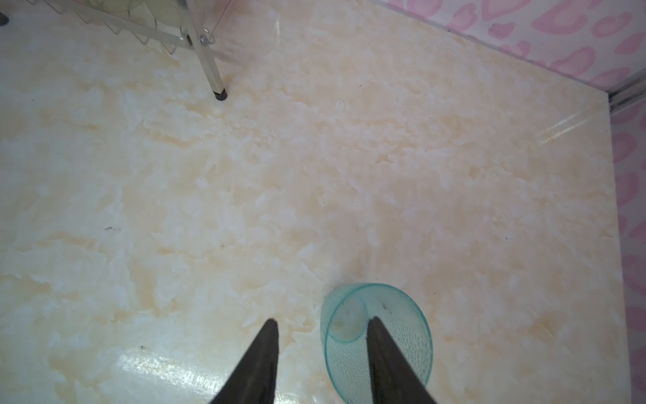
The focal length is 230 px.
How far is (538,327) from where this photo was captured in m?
0.29

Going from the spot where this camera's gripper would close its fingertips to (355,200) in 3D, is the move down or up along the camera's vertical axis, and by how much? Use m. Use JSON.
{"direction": "up", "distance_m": 0.054}

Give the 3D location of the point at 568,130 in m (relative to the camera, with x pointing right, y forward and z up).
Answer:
(0.417, 0.380, 0.116)

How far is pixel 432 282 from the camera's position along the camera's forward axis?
289 mm

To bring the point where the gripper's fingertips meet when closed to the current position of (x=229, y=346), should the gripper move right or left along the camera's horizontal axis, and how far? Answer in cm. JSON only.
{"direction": "left", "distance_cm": 9.9}

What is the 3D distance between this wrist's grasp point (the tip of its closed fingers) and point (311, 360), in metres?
0.19

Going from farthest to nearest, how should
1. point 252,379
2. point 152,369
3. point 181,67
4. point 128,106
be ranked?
point 181,67 → point 128,106 → point 152,369 → point 252,379

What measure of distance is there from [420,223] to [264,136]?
0.787ft

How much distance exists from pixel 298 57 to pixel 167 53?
19.0 centimetres

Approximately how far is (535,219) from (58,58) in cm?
69.8

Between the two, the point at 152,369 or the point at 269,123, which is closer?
the point at 152,369

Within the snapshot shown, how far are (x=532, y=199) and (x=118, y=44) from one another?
638 millimetres

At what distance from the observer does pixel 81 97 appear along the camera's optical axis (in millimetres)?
294

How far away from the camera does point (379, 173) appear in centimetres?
31.8

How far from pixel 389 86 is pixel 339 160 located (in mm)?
150

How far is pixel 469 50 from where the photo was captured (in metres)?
0.40

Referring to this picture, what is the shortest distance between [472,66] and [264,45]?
35.2 cm

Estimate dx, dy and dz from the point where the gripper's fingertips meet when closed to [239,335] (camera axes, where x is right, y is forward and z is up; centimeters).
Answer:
(-8.9, 15.5, -8.6)

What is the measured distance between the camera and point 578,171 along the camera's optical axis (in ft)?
1.18

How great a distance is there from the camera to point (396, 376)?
0.06 metres

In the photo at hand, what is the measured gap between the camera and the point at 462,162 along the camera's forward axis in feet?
1.11

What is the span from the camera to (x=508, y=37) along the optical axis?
414mm

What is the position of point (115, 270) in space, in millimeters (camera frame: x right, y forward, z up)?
(-229, 251, -70)

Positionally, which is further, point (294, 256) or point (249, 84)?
point (249, 84)

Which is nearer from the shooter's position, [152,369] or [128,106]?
[152,369]

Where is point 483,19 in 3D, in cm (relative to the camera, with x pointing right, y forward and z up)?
(29.2, 40.4, 30.8)

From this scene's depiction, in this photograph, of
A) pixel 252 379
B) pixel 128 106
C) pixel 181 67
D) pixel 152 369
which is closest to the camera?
pixel 252 379
